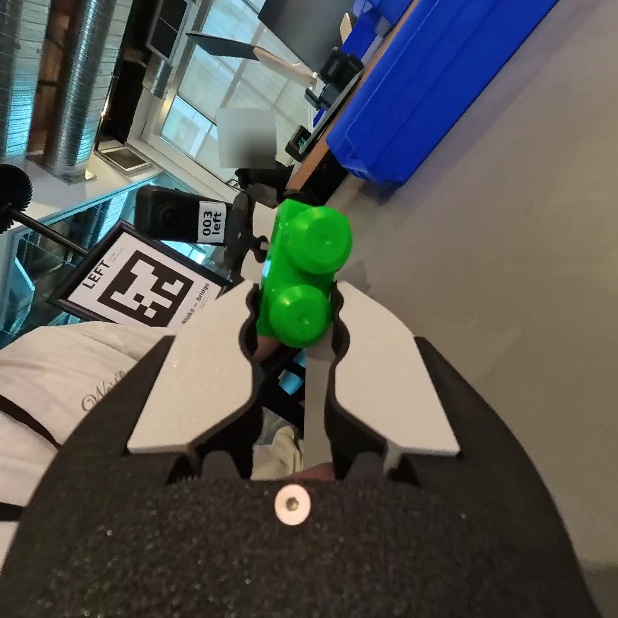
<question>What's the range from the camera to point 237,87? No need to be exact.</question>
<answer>Estimated at 4.26 m.</answer>
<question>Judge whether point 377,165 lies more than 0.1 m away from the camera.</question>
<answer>yes</answer>
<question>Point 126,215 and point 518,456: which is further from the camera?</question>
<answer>Looks like point 126,215.</answer>
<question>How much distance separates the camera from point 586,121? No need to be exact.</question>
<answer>It's roughly 0.19 m from the lens.</answer>
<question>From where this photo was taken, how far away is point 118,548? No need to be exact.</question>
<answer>Maybe 0.04 m.</answer>
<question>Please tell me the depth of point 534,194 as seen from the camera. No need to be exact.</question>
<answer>Point 534,194 sits about 0.20 m away.</answer>
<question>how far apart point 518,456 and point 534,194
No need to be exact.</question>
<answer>Just about 0.20 m.</answer>
